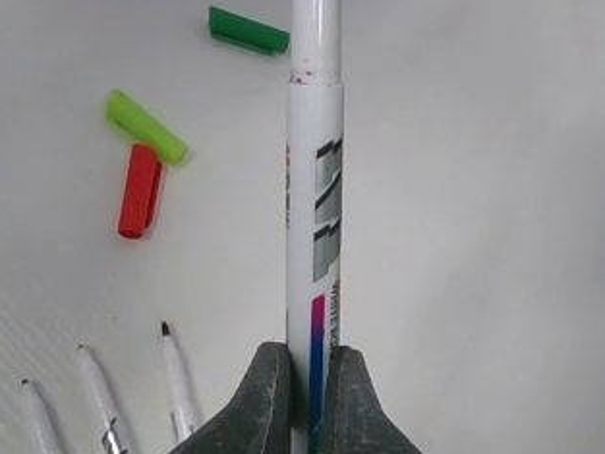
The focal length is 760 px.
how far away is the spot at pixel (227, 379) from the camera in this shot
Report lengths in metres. 0.319 m
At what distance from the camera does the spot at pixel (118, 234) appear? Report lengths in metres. 0.328 m
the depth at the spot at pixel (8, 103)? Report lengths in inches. 13.5 in
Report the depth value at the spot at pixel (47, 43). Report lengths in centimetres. 35.9 cm
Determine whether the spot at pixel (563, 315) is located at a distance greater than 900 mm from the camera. nope
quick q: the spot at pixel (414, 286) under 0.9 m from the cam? yep
